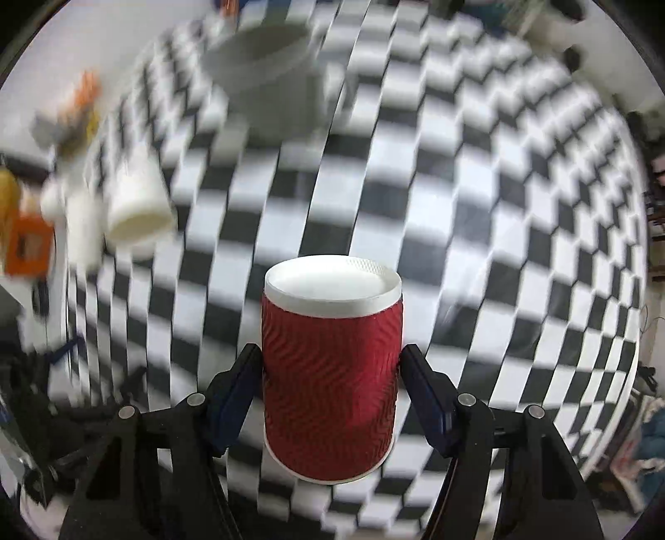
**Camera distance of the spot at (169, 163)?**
222 mm

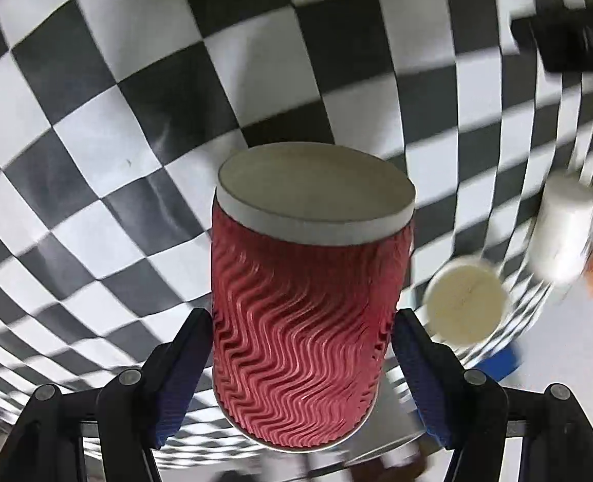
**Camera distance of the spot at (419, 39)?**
134 mm

